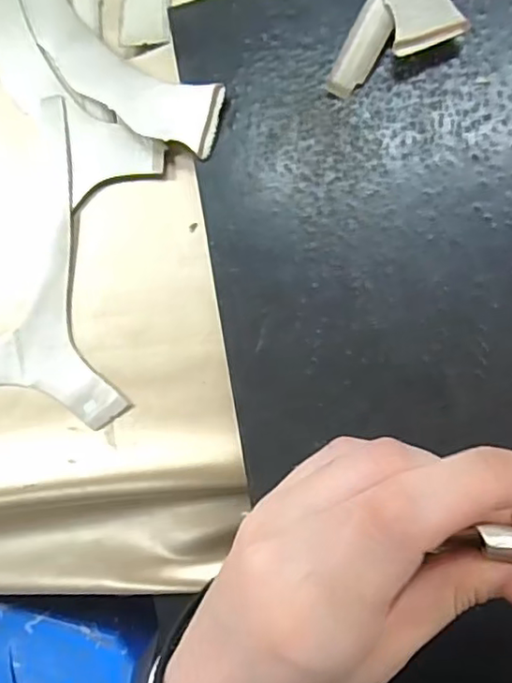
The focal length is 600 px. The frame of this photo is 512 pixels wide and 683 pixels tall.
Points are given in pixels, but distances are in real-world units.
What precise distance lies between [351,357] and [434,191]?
0.311 feet

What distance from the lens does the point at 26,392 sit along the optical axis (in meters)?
0.38

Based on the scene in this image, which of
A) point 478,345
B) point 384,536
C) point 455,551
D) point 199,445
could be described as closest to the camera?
point 384,536

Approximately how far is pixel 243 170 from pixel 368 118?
70 mm

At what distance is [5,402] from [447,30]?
1.059ft

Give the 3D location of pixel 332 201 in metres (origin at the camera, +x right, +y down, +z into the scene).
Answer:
(0.041, -0.072, 0.331)

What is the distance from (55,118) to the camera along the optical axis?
383 millimetres

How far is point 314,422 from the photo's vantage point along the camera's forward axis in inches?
12.81

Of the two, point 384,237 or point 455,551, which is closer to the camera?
point 455,551

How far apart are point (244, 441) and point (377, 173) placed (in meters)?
0.16

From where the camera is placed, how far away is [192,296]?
367 millimetres

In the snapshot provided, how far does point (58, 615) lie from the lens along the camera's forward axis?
2.142ft

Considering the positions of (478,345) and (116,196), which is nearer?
(478,345)

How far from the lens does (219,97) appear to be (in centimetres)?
33.7

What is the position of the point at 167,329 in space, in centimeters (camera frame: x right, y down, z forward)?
(-5.3, -0.6, 36.9)

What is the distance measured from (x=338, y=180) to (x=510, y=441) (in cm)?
16.4

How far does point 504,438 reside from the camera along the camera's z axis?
0.30 meters

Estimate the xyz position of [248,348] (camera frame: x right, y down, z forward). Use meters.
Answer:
(-0.004, 0.005, 0.333)

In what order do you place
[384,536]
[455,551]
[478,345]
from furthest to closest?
[478,345] → [455,551] → [384,536]

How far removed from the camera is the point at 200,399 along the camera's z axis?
14.17 inches

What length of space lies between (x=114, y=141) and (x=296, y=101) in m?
0.11

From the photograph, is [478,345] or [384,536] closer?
[384,536]

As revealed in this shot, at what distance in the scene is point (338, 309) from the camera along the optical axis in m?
0.33
